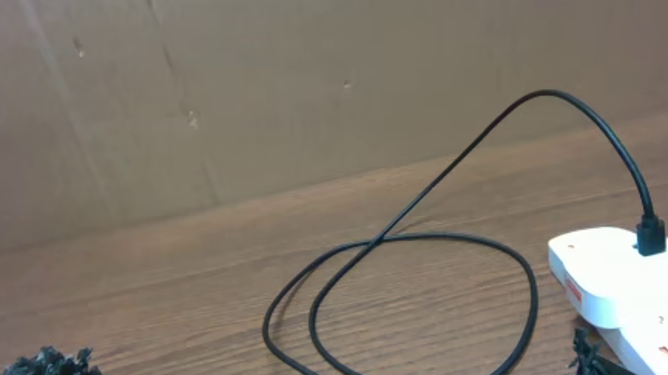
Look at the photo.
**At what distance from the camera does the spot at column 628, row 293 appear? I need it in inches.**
11.0 in

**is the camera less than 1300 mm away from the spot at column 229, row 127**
Yes

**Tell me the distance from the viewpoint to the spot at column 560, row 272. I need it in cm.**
35.8 cm

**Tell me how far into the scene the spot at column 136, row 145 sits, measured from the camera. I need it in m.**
0.627 m

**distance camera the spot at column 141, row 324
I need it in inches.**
17.8 in

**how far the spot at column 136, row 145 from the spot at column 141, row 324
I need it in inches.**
10.2 in

